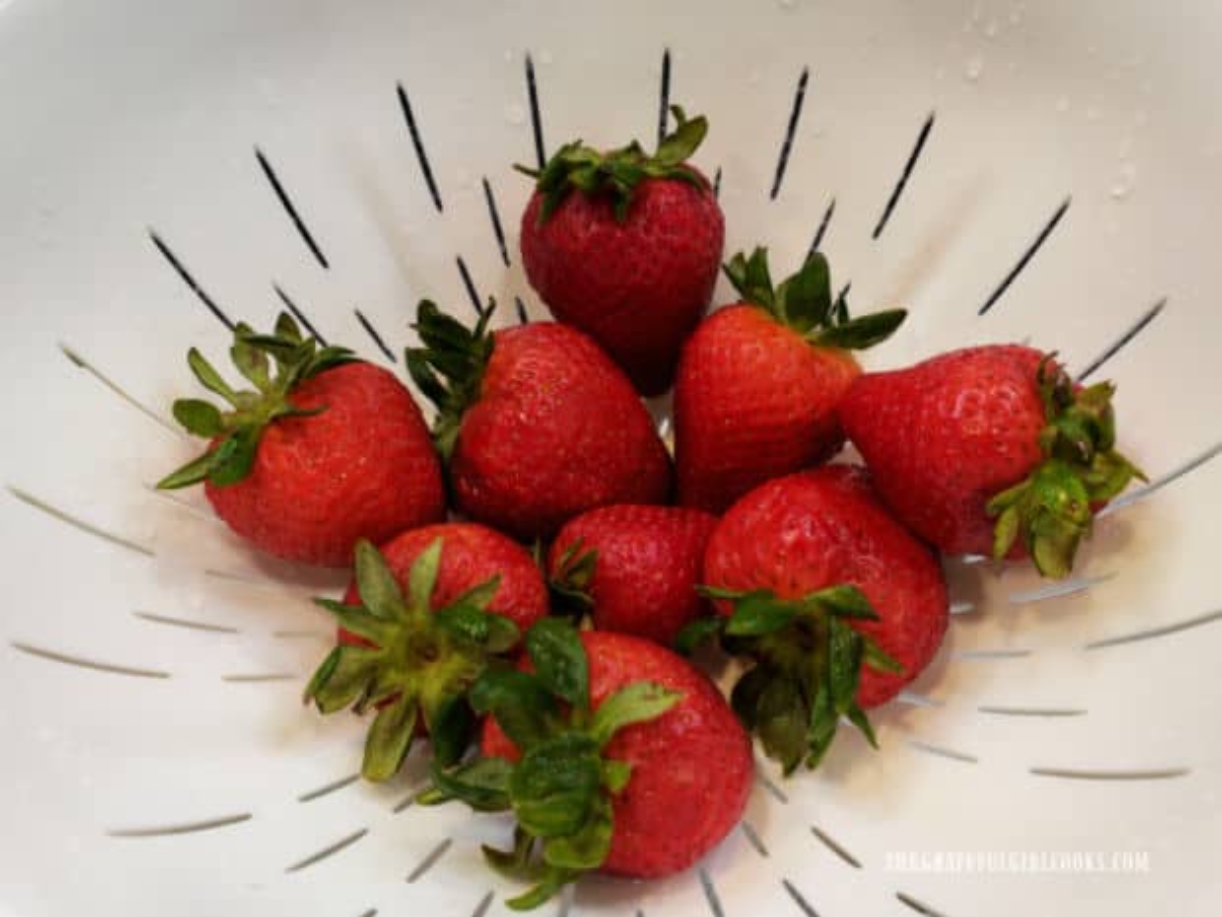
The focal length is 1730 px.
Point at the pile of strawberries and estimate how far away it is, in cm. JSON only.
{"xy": [627, 527], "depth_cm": 32.6}
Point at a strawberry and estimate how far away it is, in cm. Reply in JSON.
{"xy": [602, 760], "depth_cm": 27.5}
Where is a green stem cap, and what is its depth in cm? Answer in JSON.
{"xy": [550, 762], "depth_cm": 27.1}
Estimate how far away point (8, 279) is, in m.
0.332
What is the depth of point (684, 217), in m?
0.326
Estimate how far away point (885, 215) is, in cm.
36.6
